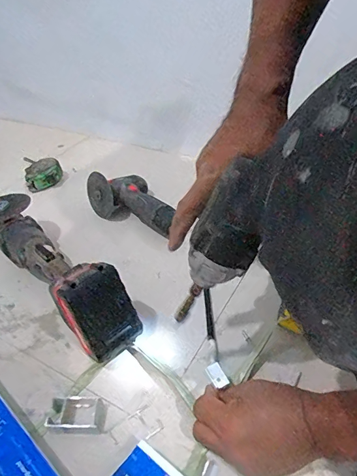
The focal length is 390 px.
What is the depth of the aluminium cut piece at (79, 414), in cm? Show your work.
Opposite edges: (45, 419), (105, 422)
Real size ≈ 7.1 cm
Size in pixels = √((105 − 45)² + (422 − 419)²) = 60 px
Distance = focal length × real size ÷ size in pixels = 390 × 7.1 ÷ 60 = 46.1 cm
